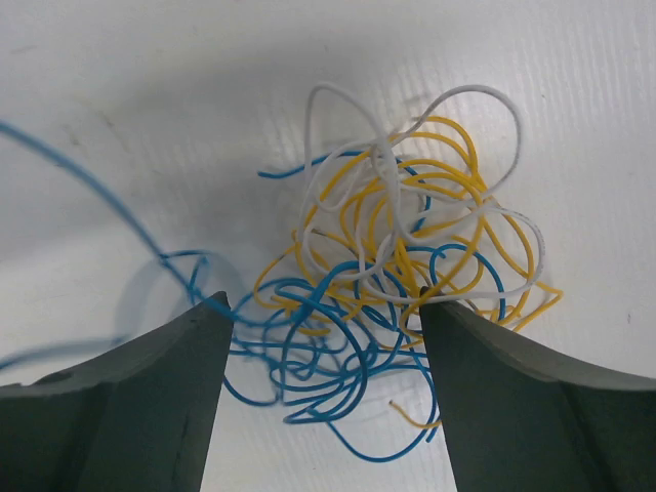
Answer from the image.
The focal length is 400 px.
Measured in 3D, the distance from pixel [336, 403] to pixel [177, 65] is 17.2cm.
Of the two, pixel [373, 127] and pixel [170, 423], the one nearest the camera is pixel [170, 423].
The camera sees pixel [612, 336] at a depth of 19.1cm.
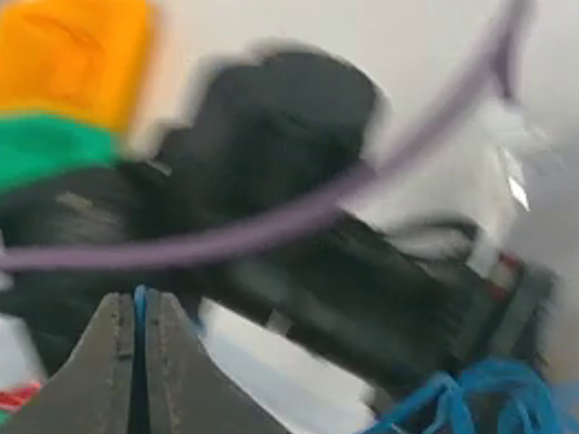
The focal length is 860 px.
Measured in 3D, the distance from pixel [569, 73] to pixel [298, 305] is 23.8cm.
Of the two, pixel [14, 254] and pixel [569, 73], the one nearest the camera is pixel [14, 254].
The camera sees pixel [260, 89] at a depth of 32.5cm.
